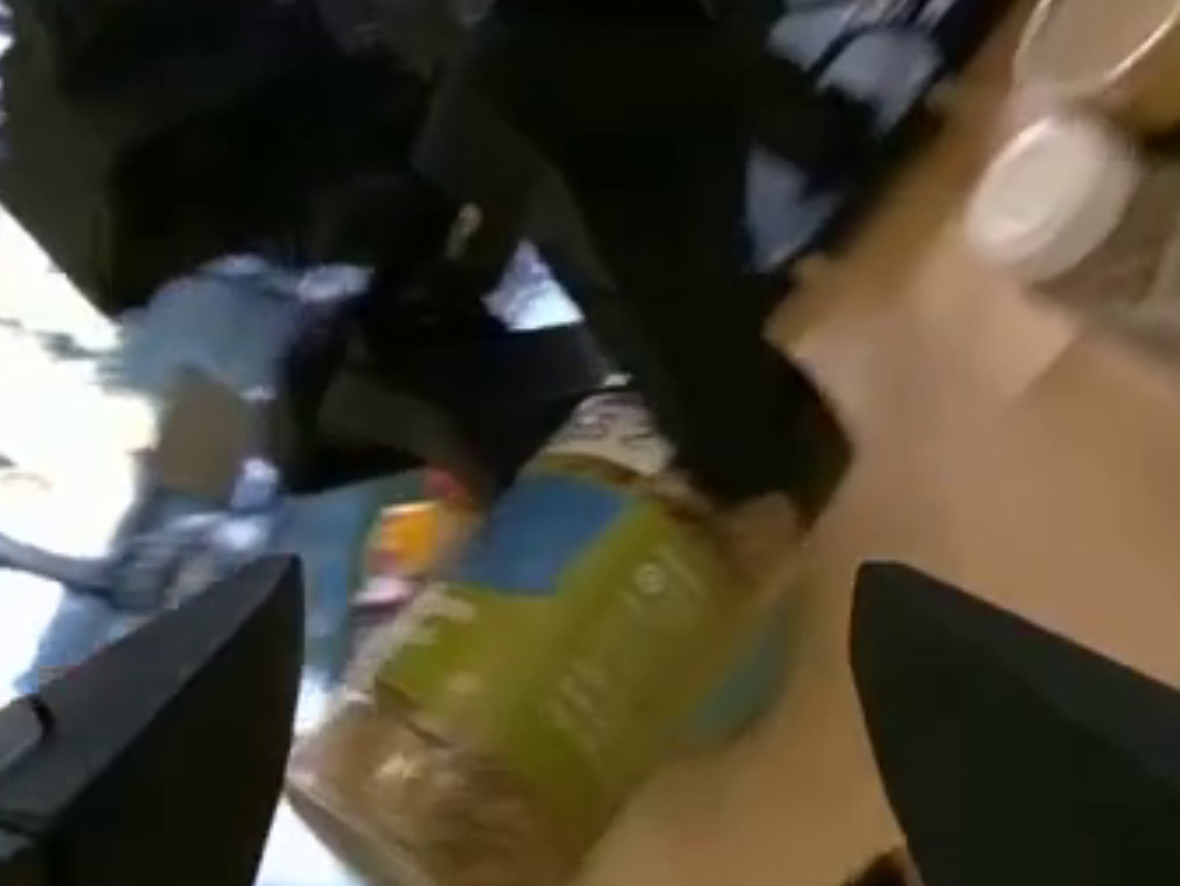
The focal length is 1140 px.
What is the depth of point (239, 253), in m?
0.228
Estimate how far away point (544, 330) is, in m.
0.251
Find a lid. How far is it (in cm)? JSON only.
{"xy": [1055, 194], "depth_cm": 30.2}
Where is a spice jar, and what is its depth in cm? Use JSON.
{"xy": [1139, 239], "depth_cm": 30.0}
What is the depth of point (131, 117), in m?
0.184
